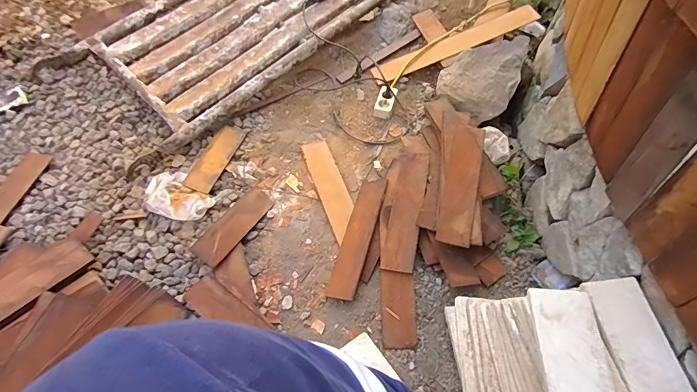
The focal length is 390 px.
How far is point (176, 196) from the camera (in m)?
0.99
